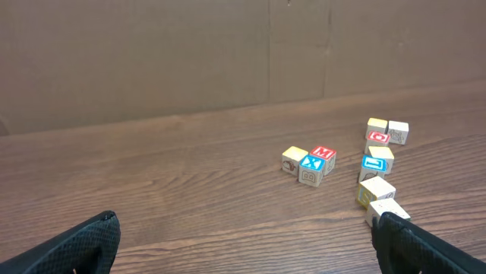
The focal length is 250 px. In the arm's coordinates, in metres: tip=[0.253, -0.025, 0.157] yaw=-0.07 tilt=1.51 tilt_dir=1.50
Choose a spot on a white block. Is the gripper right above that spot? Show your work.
White block: pixel (390, 205)
Going straight down, the gripper lands: below the image
Error right in the image ≈ 0.161 m
Error up in the image ≈ 0.139 m
Image right, in the arm's axes = (cos(yaw), sin(yaw)) = (cos(-0.07), sin(-0.07)) = (0.998, -0.070)
Image up, in the arm's axes = (-sin(yaw), cos(yaw)) = (0.070, 0.998)
Move = error right * image right + error up * image up = 0.161 * (0.998, -0.070) + 0.139 * (0.070, 0.998) = (0.170, 0.127) m
New position = tip + move = (0.253, -0.025) + (0.170, 0.127) = (0.423, 0.102) m
Length of the move = sqrt(0.170^2 + 0.127^2) = 0.212 m
Lined up (within 0.02 m)? 0.212 >= 0.02, so no
